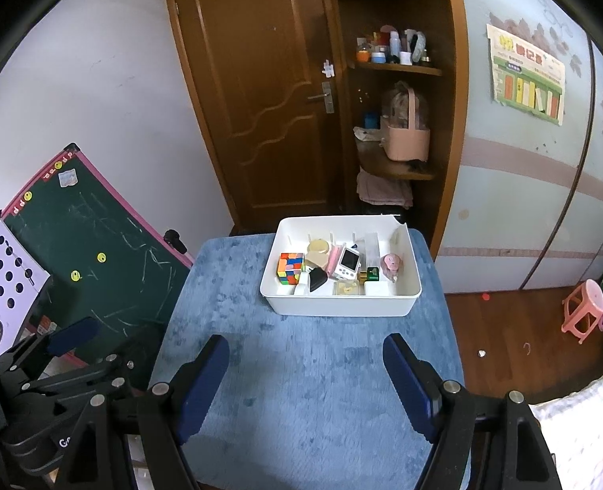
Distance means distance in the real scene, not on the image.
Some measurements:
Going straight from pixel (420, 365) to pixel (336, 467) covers 0.346 m.
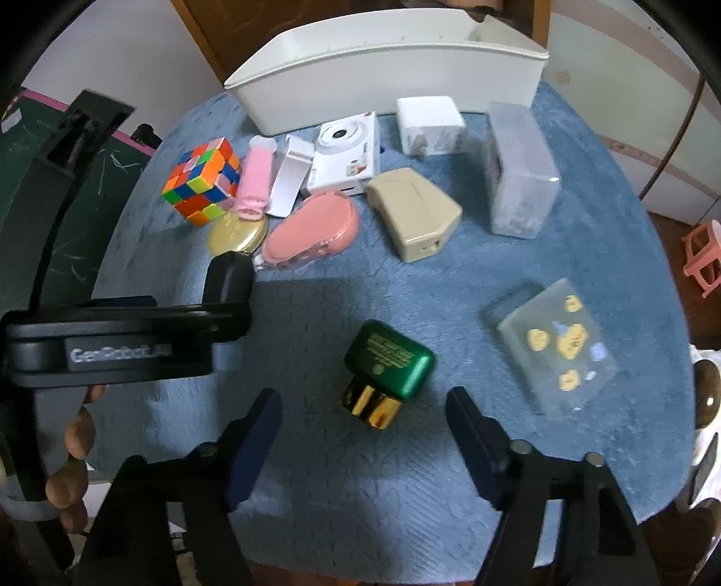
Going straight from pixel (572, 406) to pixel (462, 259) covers 0.103 m.
